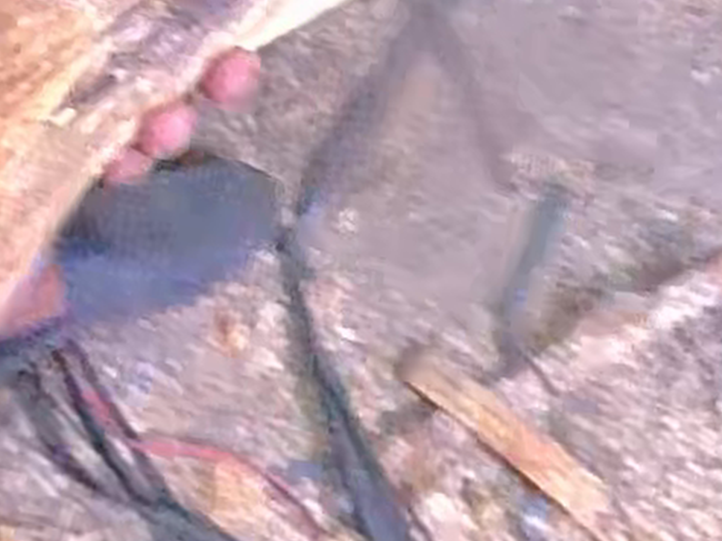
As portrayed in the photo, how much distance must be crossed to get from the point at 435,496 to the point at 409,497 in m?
0.017

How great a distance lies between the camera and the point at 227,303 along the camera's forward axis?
840mm

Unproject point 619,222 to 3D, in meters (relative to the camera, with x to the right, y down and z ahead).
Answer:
(0.193, -0.035, 0.837)

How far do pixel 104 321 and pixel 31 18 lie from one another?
53.1 centimetres

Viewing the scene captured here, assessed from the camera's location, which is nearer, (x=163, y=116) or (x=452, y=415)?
(x=163, y=116)

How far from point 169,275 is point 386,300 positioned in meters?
0.155

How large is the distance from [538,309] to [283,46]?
0.963 feet

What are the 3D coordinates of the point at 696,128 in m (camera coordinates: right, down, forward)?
(0.258, -0.109, 0.849)

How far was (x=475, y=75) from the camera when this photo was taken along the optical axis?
0.889m

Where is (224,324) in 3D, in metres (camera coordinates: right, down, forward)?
(-0.096, 0.037, 0.834)

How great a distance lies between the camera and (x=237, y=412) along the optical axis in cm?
81.0

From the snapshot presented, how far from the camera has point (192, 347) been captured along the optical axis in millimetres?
826

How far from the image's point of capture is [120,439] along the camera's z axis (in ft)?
2.630

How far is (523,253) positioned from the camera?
0.840 metres

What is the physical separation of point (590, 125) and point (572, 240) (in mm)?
97

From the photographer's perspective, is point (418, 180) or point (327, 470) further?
point (418, 180)

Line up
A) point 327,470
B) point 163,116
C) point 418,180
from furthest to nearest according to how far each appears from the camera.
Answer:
point 418,180 > point 327,470 > point 163,116

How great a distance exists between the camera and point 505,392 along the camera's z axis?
2.588 ft

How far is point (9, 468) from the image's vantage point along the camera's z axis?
2.588 feet

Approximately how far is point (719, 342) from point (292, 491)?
0.312 metres

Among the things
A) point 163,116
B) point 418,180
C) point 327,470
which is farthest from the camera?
point 418,180

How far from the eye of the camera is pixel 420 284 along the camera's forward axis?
83.6 centimetres

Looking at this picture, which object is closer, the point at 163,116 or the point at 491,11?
the point at 163,116
